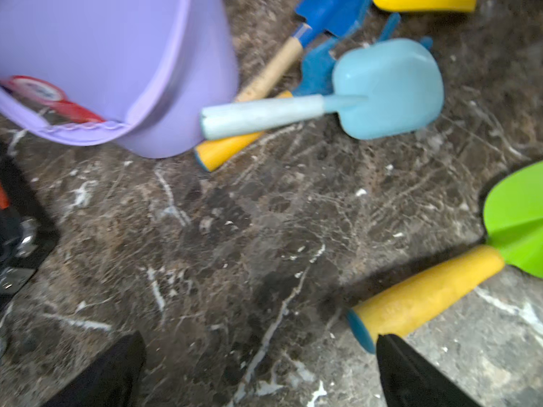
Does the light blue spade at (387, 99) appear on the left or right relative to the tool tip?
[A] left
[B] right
B

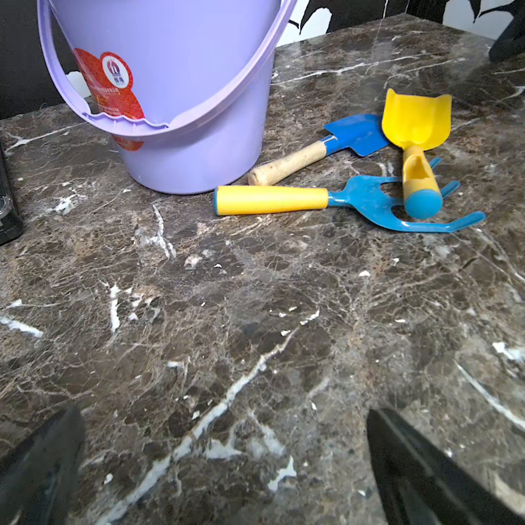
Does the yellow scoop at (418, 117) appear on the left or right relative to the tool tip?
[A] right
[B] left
A

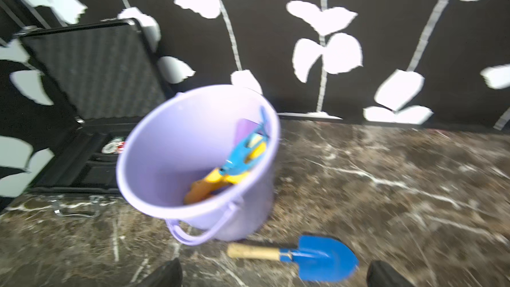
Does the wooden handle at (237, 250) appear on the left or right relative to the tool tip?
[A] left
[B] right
A

